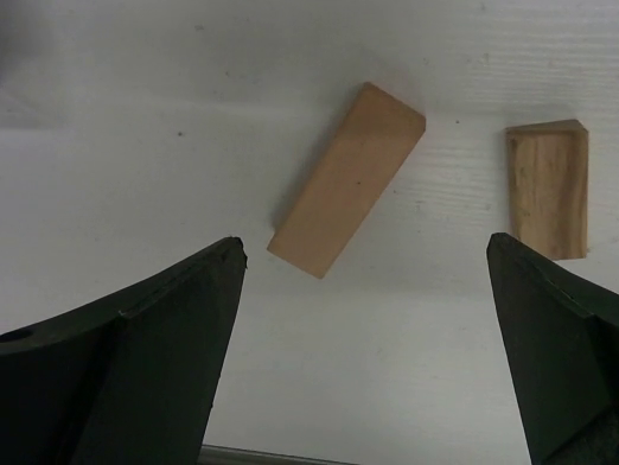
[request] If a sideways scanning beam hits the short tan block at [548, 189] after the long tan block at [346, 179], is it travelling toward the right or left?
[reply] right
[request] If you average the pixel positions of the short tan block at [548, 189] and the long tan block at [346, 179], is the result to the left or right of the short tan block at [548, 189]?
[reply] left
